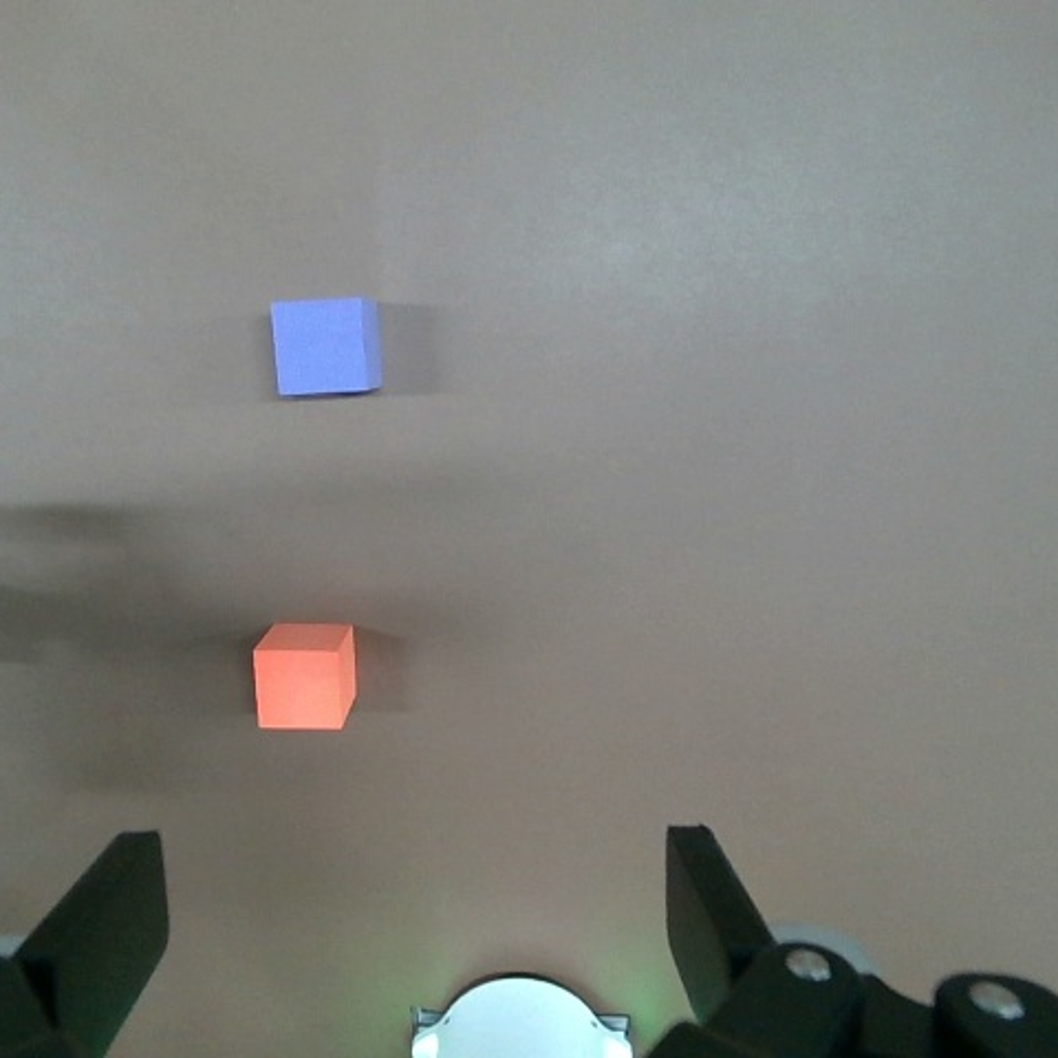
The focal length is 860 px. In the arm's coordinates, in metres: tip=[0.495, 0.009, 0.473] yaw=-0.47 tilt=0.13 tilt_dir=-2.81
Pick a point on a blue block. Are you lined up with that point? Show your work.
Blue block: at (327, 340)
Where the gripper would land: (510, 478)
Gap right in the picture ≈ -0.117 m
Gap up in the picture ≈ 0.100 m
Picture right, in the arm's axes = (cos(yaw), sin(yaw)) = (cos(-0.47), sin(-0.47)) = (0.892, -0.453)
Picture up, in the arm's axes = (-sin(yaw), cos(yaw)) = (0.453, 0.892)
Move = gap right · picture right + gap up · picture up = -0.117 · (0.892, -0.453) + 0.100 · (0.453, 0.892) = (-0.059, 0.142) m
Goal = tip + move = (0.495, 0.009) + (-0.059, 0.142) = (0.436, 0.151) m
Length of the move = √((-0.059)² + 0.142²) = 0.154 m
Lined up (within 0.02 m)? 0.154 ≥ 0.02, so no
